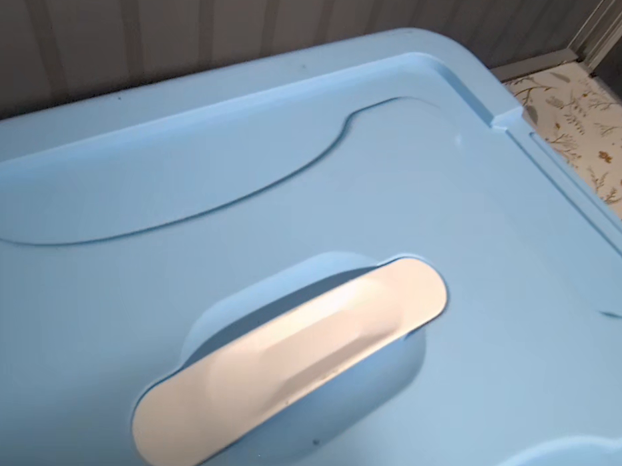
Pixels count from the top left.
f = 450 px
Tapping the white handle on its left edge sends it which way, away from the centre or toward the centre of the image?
Toward the centre
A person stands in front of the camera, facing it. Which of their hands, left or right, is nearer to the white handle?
Right
